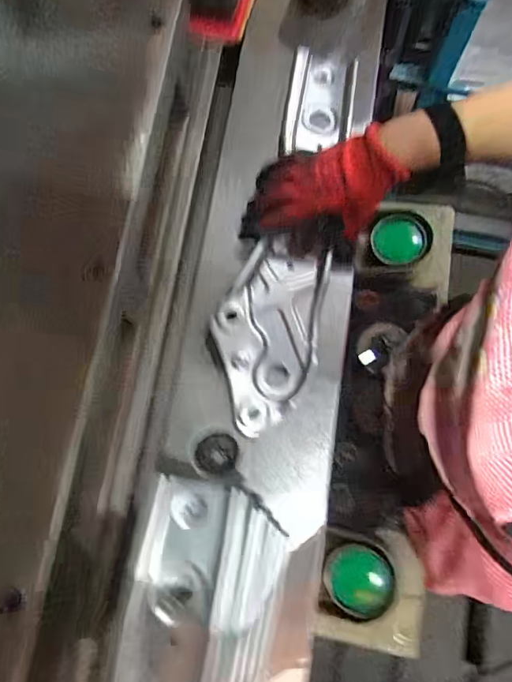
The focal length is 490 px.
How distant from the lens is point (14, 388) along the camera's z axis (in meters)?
0.39

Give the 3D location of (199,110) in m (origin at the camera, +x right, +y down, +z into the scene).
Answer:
(-0.064, -0.265, 0.562)

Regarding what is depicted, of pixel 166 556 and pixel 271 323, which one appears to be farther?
pixel 271 323

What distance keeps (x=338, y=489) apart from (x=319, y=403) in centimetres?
16.6

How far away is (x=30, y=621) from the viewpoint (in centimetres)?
35.0

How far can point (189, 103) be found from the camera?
1.801 ft

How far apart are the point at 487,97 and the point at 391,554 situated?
1.620 feet

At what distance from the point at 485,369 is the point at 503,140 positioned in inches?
10.48

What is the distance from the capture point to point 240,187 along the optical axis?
54.7 centimetres

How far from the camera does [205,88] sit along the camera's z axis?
1.884 feet

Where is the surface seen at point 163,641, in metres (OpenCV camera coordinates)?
(-0.069, 0.226, 0.379)

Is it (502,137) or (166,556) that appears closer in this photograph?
(166,556)

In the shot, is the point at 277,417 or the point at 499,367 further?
the point at 277,417

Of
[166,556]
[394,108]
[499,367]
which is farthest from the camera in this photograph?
[394,108]

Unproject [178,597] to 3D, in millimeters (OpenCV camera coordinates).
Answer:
(-60, 199, 390)

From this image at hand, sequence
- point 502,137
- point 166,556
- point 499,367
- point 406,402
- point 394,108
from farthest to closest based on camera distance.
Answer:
point 394,108, point 406,402, point 502,137, point 166,556, point 499,367

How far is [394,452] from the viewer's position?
0.56m

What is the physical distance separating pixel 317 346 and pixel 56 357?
0.811ft

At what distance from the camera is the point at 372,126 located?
0.45 meters

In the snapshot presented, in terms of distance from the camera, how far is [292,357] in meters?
0.50

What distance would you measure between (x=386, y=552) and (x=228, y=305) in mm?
347

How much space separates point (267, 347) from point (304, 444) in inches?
4.04

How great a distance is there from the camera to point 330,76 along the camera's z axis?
580 millimetres
